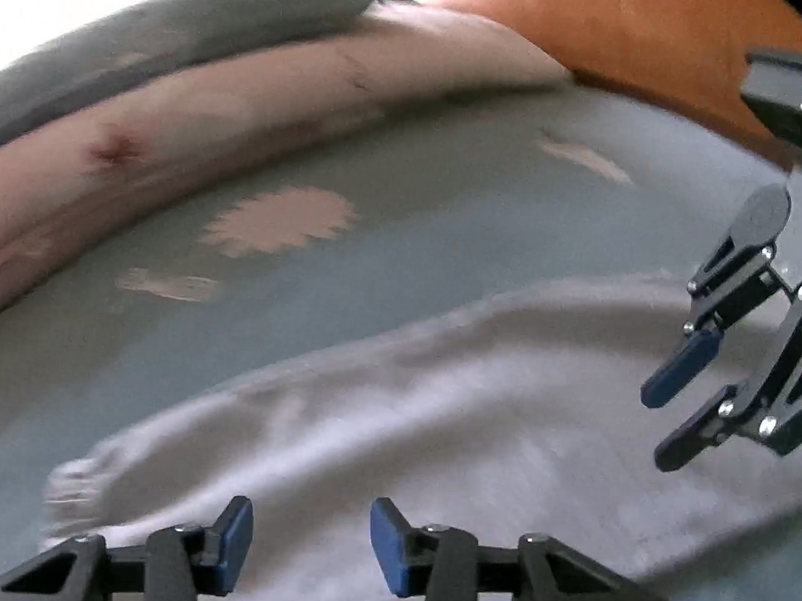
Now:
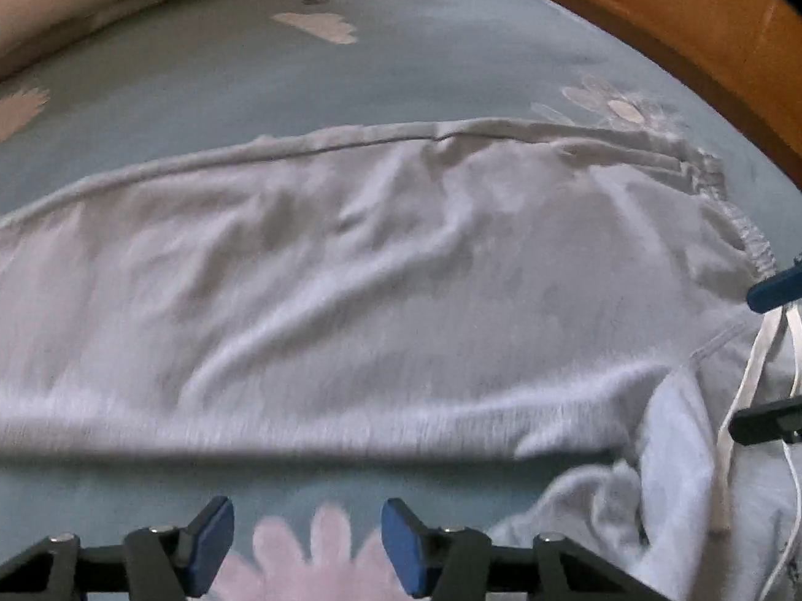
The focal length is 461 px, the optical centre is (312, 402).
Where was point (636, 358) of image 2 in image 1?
out of view
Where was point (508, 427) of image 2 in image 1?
out of view
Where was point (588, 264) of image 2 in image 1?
out of view
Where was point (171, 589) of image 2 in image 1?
on the gripper
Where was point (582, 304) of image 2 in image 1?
out of view
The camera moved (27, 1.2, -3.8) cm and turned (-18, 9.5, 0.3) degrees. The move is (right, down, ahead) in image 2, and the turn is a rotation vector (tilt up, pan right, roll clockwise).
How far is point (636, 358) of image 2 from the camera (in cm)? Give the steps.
In image 1: out of view, so can't triangulate
Depth by eye ≈ 20.9 cm
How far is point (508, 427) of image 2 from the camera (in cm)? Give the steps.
In image 1: out of view, so can't triangulate
Depth by eye ≈ 19.9 cm
